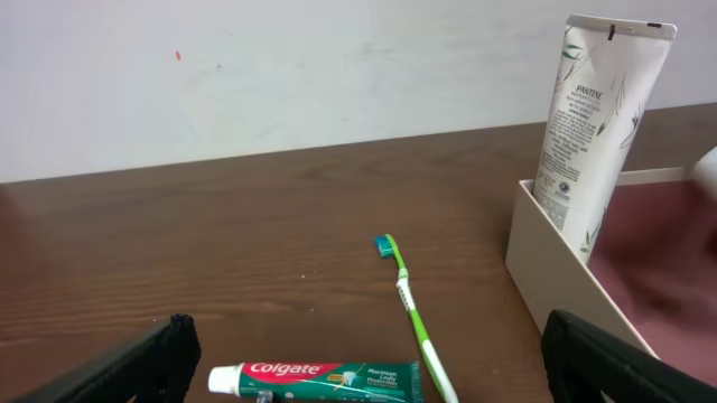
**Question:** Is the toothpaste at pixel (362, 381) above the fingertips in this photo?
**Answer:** no

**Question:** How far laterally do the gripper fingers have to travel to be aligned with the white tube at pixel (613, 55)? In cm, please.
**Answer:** 14.7 right

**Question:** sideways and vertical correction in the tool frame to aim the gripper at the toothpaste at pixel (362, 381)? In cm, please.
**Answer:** 0.1 right; 14.3 down

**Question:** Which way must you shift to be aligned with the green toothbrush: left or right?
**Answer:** right

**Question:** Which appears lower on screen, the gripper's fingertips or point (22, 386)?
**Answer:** point (22, 386)

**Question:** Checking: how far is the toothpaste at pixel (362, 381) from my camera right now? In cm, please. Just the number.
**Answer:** 24.3

